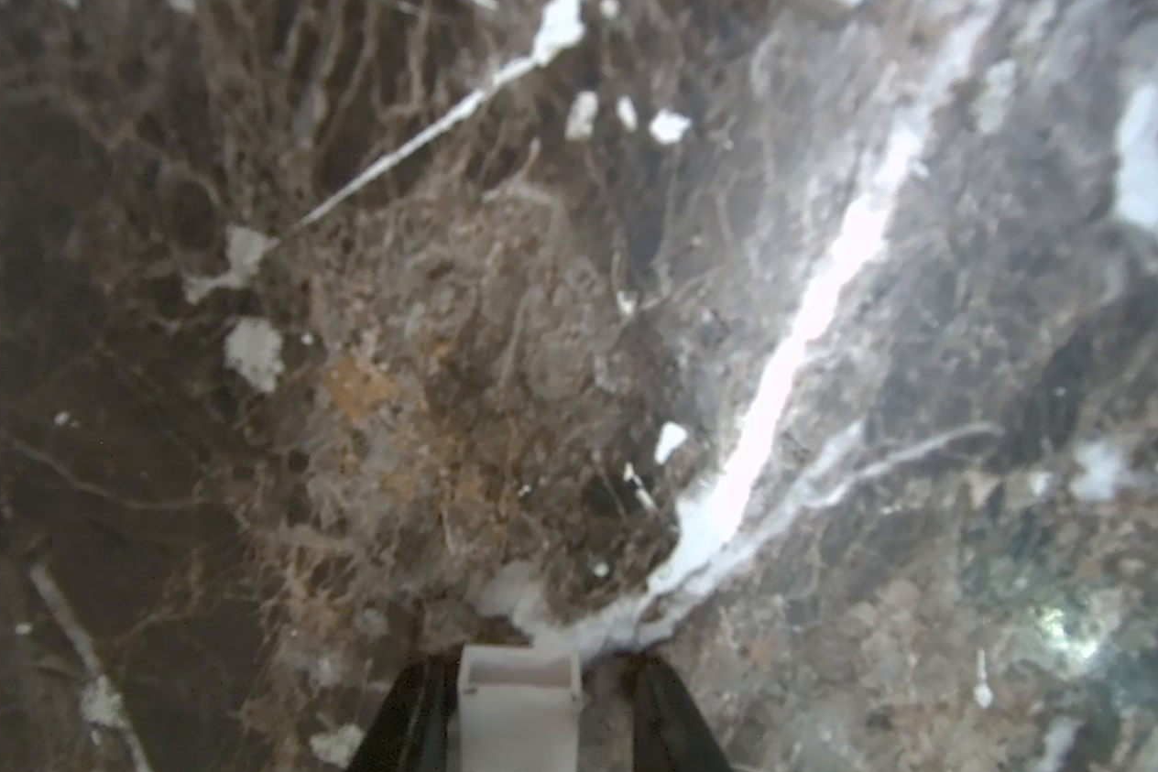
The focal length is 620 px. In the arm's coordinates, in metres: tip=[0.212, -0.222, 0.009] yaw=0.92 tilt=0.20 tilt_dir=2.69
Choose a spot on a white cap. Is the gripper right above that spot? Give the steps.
White cap: pixel (519, 715)
Going straight down, the gripper lands at: (535, 698)
Gap right in the picture: about -0.003 m
Gap up in the picture: about -0.003 m
Picture right, in the arm's axes = (cos(yaw), sin(yaw)) = (cos(0.92), sin(0.92)) = (0.606, 0.796)
Picture up, in the arm's axes = (-sin(yaw), cos(yaw)) = (-0.796, 0.606)
Move = gap right * picture right + gap up * picture up = -0.003 * (0.606, 0.796) + (-0.003) * (-0.796, 0.606) = (0.001, -0.004) m
Target = tip + move = (0.212, -0.222) + (0.001, -0.004) = (0.213, -0.226) m
Distance to move = sqrt(0.001^2 + (-0.004)^2) = 0.004 m
Lined up (within 0.02 m)? 0.004 < 0.02, so yes
